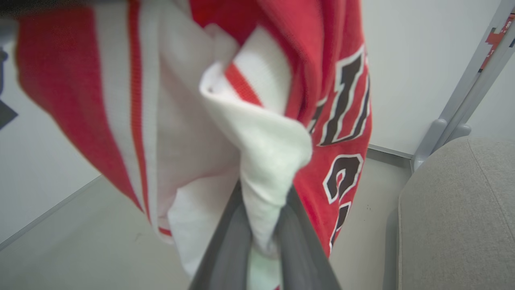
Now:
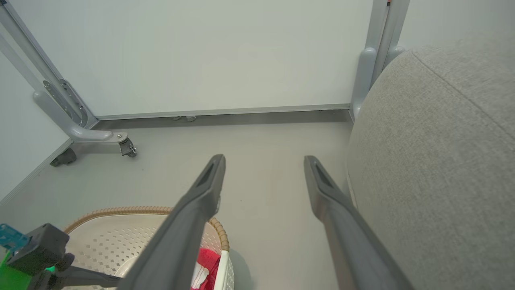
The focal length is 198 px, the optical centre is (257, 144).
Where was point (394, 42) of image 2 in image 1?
[463, 120]
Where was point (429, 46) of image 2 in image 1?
[479, 140]
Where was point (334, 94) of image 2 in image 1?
[401, 144]
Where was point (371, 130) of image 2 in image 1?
[427, 178]
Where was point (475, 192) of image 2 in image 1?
[470, 214]
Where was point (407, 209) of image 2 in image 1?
[436, 221]
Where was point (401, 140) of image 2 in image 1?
[443, 186]
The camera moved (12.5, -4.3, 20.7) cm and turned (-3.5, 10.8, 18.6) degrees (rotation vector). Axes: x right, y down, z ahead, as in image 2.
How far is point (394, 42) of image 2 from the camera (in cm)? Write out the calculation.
Same point in image 1: (463, 120)
Lens distortion: too large to triangulate
Depth by eye ≈ 47.1 cm
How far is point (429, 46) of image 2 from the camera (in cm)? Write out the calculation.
Same point in image 1: (479, 140)
Lens distortion: too large to triangulate
Depth by eye ≈ 22.5 cm
